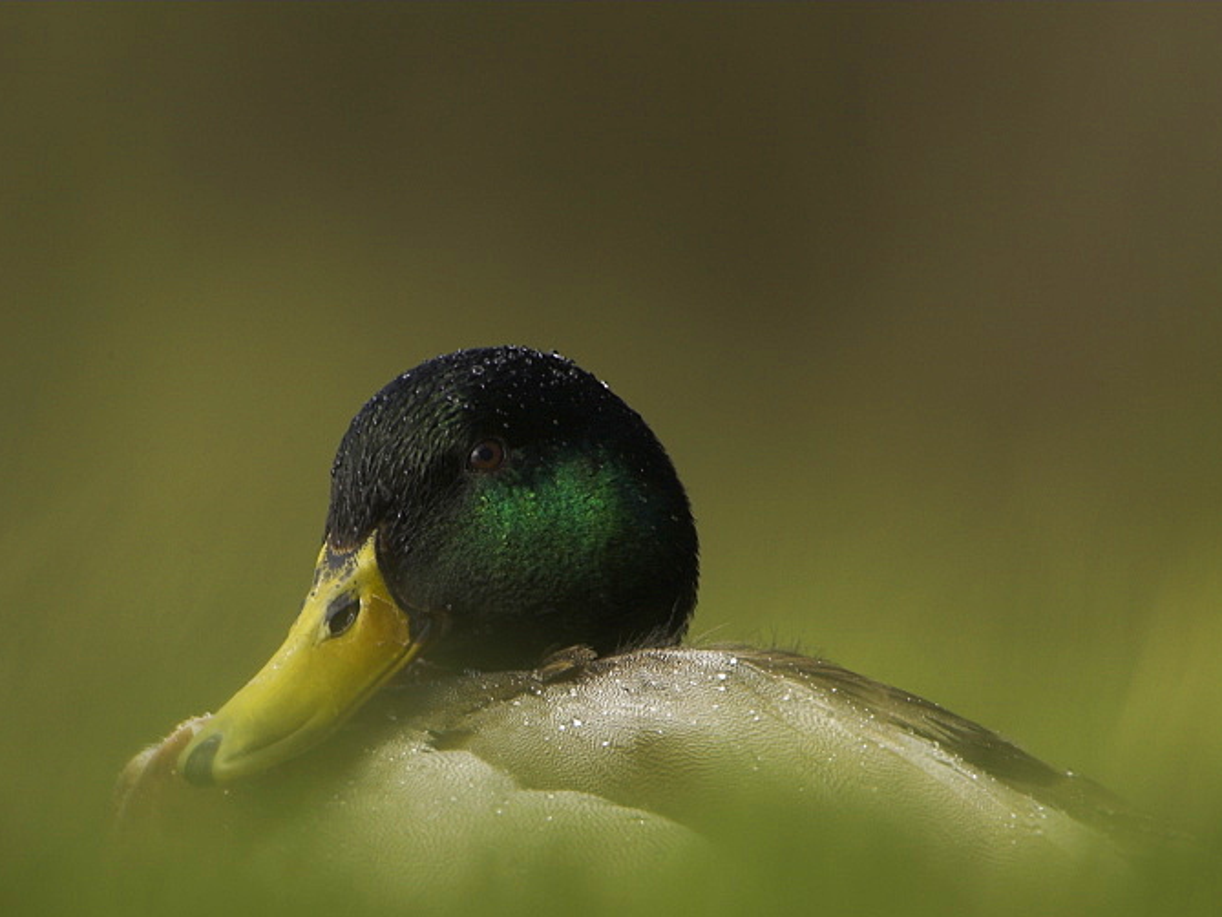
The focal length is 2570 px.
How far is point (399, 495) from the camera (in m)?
0.54
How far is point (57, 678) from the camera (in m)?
0.38
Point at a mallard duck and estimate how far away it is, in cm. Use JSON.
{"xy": [565, 662], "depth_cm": 46.5}
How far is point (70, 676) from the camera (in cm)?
38.2
